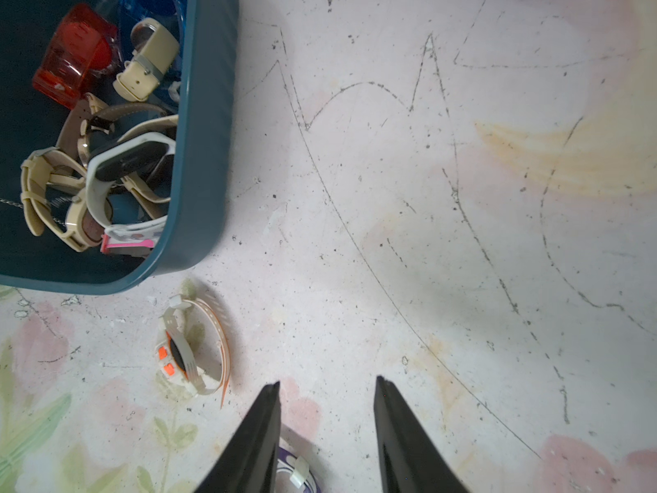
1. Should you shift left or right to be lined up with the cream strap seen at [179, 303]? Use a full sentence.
The cream strap seen at [179, 303] lies to the gripper's left.
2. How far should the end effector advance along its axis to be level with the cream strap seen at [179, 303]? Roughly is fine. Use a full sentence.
For the fingertips to be even with the cream strap seen at [179, 303], the arm must advance 9 cm.
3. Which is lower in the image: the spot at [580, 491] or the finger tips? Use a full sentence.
In the image, the spot at [580, 491] appears lower than the finger tips.
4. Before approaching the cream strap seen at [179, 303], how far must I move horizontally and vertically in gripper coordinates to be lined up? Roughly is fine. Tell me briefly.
Move the gripper 10 cm left and 3 cm down.
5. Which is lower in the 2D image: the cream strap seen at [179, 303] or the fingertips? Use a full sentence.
In the 2D image, the fingertips appear lower than the cream strap seen at [179, 303].
